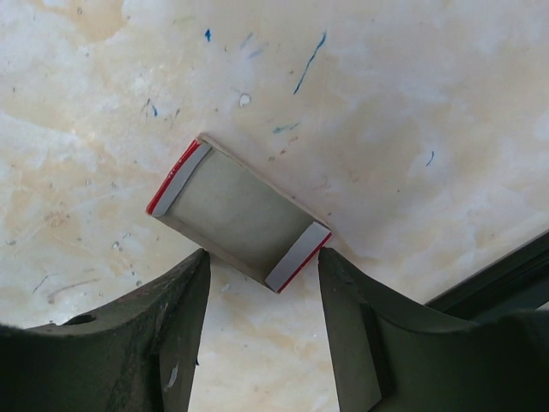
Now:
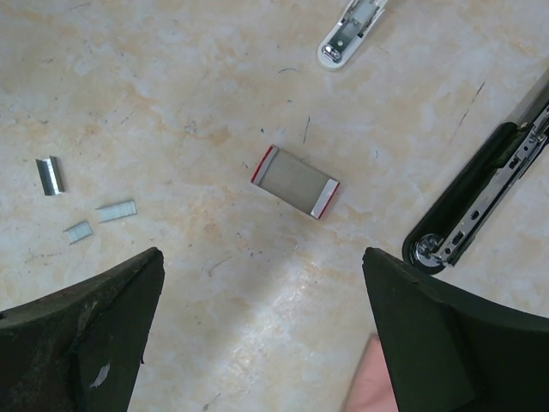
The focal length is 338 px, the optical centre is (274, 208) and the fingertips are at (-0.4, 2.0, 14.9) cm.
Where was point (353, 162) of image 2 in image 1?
[382, 161]
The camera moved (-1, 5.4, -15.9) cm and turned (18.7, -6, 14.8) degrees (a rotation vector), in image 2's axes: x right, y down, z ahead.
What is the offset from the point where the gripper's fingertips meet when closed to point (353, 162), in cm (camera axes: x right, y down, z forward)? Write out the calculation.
Match in image 1: (382, 161)
Lens distortion: small
With the camera's turn undone = (382, 161) rotated by (-18.7, 6, -14.8) degrees = (420, 240)
Disparity in y = 240 − 162 = 78 px
Pixels from centre = 240 − 208 = 32 px
Depth = (focal length × move down − pixels from centre × move ahead) ÷ disparity = (338 × 5.4 − 32 × (-15.9)) ÷ 78 = (1825.2 − (-508.8)) ÷ 78 = 2334 ÷ 78 = 29.9 cm
Right of the camera = (x − centre x) × depth ÷ focal length = (353 − 274) × 29.9 ÷ 338 = 7.0 cm
Down from the camera = (y − centre y) × depth ÷ focal length = (162 − 208) × 29.9 ÷ 338 = -4.1 cm
Offset = (right, down, depth) − fingertips = (7.0, -4.1, 29.9) − (-0.4, 2.0, 14.9) = (7.4, -6.1, 15.0) cm
Would closing now pinch that exact spot? no
